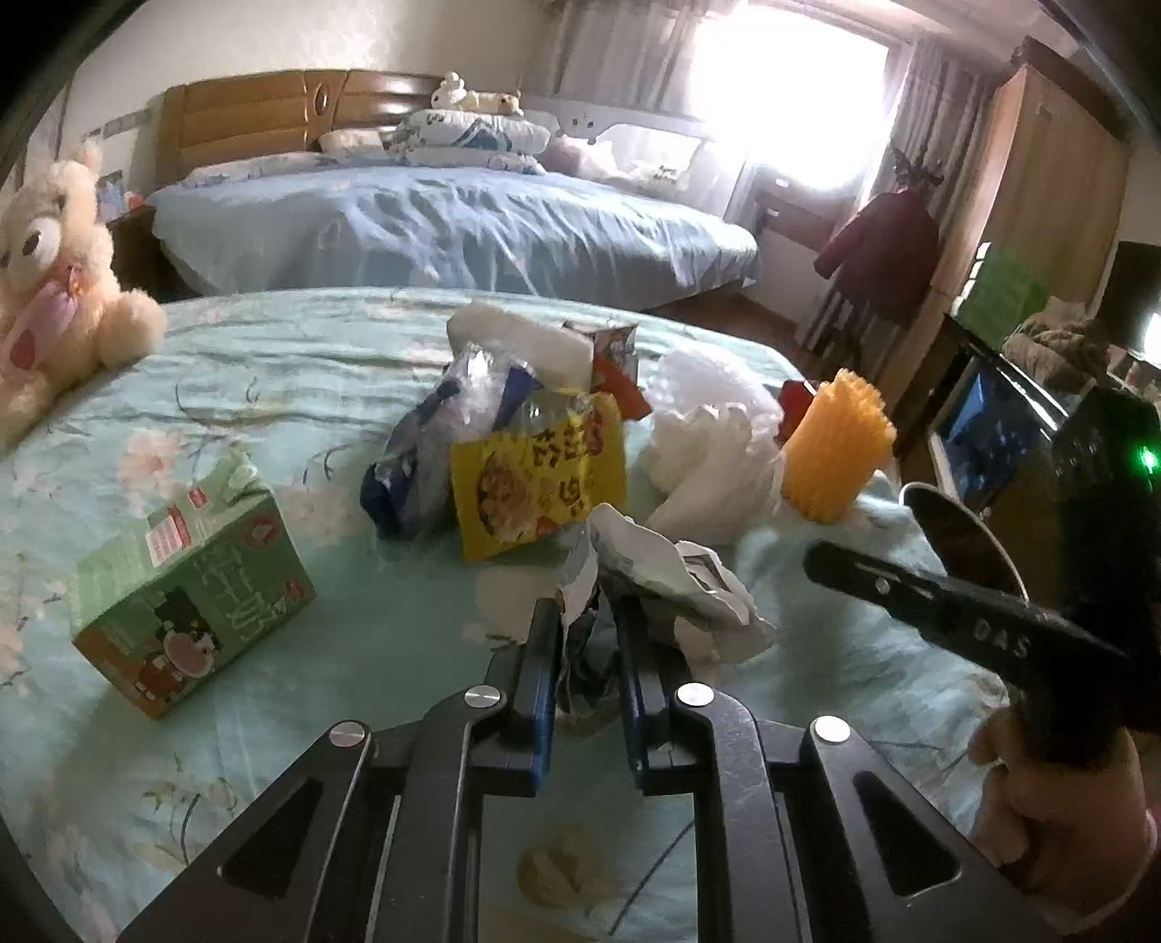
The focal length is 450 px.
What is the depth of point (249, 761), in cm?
9.1
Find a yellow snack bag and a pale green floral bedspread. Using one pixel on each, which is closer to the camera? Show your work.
Yellow snack bag: pixel (517, 486), depth ≈ 16.0 cm
Pale green floral bedspread: pixel (336, 352), depth ≈ 25.4 cm
Compare the depths: 16.0 < 25.4
Closer to the camera: yellow snack bag
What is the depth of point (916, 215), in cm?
136.5
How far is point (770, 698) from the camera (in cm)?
15.4
